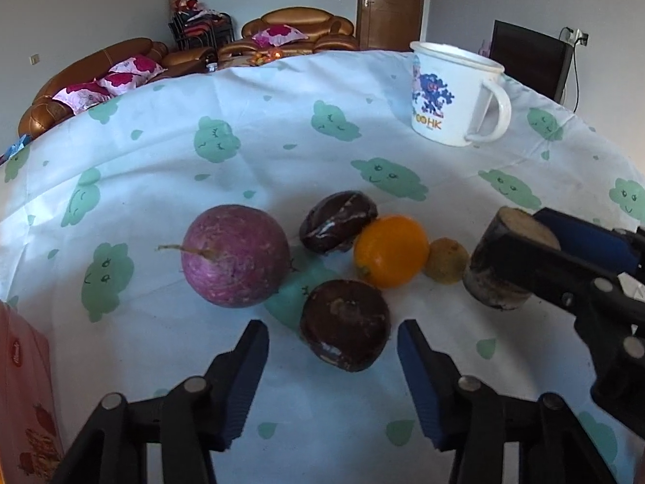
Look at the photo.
I need the image direction: is the dark round fruit seen at <344, 321> up or down from the orange fruit seen at <393, 246> in this shot? down
Is the dark round fruit seen at <344, 321> too wide to go between the gripper's fingers at their full opening of 5.4 centimeters? nope
is the orange fruit seen at <393, 246> more than 2.4 centimeters across yep
